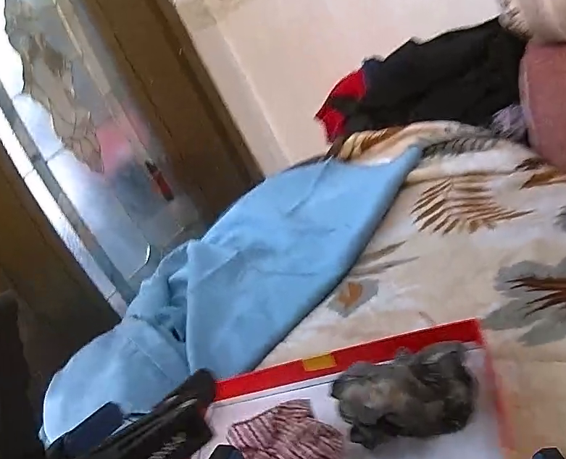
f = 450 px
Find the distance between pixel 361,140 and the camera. Approximately 0.795m
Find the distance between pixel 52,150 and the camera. Approximately 0.983m
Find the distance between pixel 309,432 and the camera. Approximately 0.271m
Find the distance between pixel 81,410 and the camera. Approximately 0.459m
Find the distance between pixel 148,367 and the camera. Approximately 0.448m
